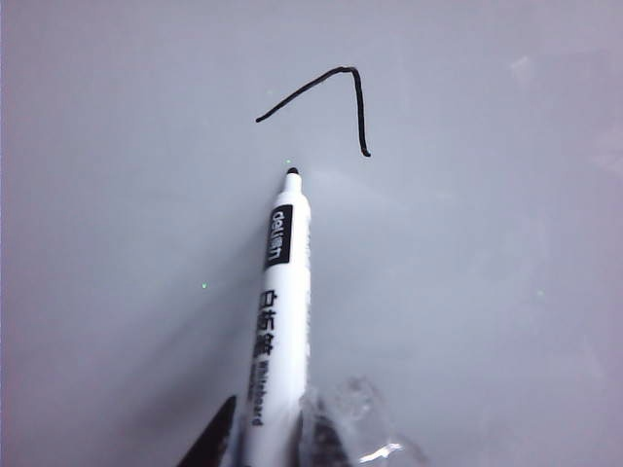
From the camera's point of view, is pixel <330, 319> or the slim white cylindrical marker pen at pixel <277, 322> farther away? Pixel <330, 319>.
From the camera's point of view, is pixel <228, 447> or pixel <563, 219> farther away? Pixel <563, 219>.
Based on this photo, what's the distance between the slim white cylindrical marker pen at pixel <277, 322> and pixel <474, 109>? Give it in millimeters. Approximately 100 millimetres.
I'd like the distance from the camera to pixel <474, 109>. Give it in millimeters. Approximately 154 millimetres.
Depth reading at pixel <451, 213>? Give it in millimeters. Approximately 168 millimetres.
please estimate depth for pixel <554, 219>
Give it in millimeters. Approximately 158 millimetres.
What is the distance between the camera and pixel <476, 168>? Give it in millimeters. Approximately 160 millimetres.
